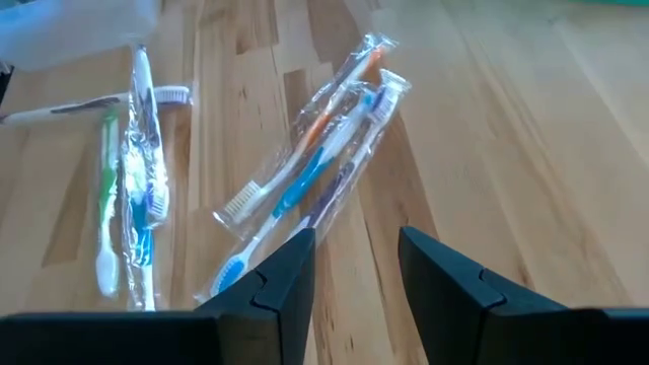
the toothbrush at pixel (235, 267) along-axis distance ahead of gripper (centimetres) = 8.9
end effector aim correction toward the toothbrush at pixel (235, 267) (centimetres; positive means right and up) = (-7.5, -7.5)
